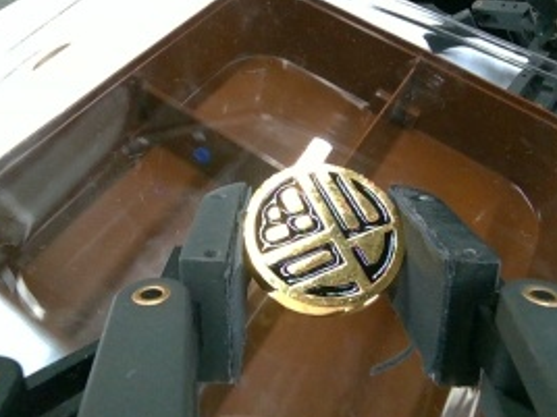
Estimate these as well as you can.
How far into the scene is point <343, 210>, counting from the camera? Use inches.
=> approximately 3.7 in
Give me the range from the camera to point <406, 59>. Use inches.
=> approximately 11.8 in
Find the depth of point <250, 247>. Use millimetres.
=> approximately 91 mm
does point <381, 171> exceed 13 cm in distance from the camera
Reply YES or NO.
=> YES
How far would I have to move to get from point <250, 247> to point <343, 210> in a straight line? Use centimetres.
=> approximately 2.1 cm
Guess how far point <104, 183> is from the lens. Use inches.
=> approximately 10.7 in
